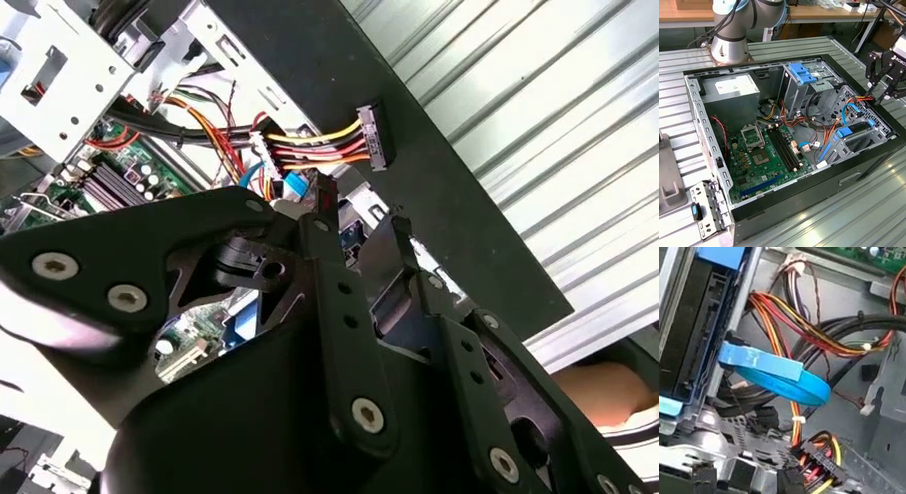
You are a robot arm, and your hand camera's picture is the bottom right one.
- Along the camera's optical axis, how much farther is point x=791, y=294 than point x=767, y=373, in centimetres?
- ~15.7 cm
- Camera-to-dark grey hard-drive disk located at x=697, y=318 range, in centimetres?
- ~20.2 cm
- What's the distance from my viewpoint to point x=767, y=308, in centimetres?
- ~30.3 cm
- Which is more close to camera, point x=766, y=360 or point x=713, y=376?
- point x=766, y=360
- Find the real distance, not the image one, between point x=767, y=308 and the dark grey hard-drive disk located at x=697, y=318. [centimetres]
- ~10.7 cm
